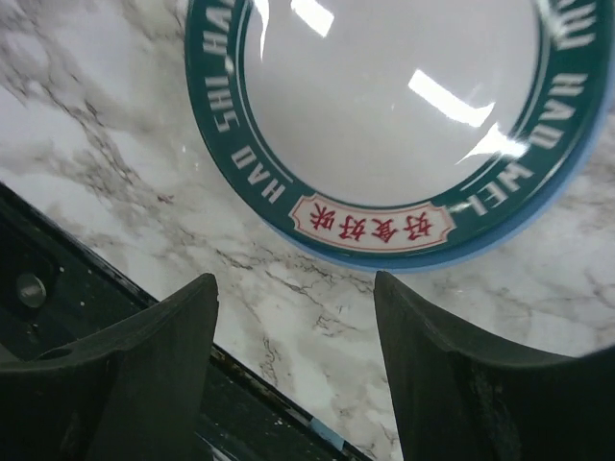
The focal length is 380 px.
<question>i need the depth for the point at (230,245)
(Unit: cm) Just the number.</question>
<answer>27.5</answer>
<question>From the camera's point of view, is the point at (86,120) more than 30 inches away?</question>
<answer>nope</answer>
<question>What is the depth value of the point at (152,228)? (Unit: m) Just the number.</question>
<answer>0.288</answer>
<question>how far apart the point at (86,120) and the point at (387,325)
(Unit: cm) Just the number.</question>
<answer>27.9</answer>
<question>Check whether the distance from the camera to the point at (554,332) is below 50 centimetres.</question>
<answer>yep</answer>
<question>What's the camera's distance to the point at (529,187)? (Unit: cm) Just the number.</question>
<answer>18.7</answer>
